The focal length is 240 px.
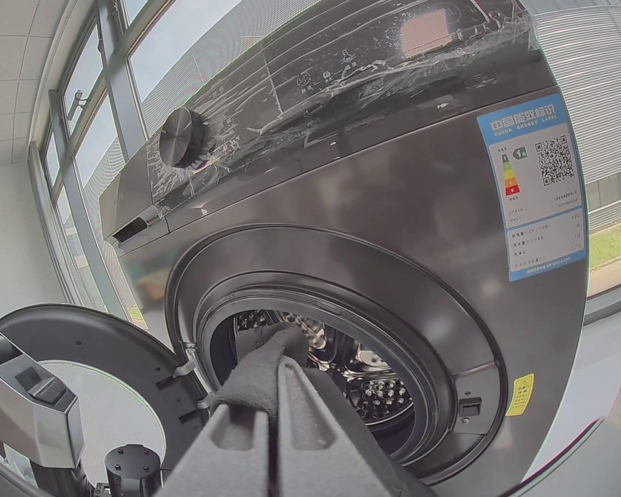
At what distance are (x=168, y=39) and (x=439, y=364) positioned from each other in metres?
1.68

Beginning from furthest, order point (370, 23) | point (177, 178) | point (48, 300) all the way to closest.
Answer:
point (48, 300) > point (177, 178) > point (370, 23)

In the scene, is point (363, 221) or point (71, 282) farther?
point (71, 282)

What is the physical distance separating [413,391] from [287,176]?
0.23m

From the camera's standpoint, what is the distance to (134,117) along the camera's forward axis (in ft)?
3.44

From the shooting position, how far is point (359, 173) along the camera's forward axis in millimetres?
160

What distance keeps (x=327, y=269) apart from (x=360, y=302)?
41mm

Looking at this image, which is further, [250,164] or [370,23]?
[250,164]

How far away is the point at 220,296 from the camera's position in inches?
10.59

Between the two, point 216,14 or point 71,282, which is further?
point 71,282

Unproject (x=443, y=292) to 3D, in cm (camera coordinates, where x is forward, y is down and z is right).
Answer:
(17.0, 3.3, 9.9)

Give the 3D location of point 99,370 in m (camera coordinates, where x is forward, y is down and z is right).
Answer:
(0.253, 0.195, -0.307)

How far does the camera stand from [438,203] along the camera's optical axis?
14.9cm

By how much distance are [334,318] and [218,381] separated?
0.25m

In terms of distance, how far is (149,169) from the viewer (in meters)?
0.23

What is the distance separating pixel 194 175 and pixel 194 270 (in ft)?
0.39

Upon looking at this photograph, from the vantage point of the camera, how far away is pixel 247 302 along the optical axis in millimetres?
247

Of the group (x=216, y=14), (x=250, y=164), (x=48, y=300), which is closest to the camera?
(x=250, y=164)

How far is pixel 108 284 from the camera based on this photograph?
1.89m

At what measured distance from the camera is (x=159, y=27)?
2.875 ft

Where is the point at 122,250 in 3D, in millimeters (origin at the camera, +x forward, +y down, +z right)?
(328, 9, -316)

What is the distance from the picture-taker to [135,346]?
0.939 ft

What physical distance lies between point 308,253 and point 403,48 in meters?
0.16
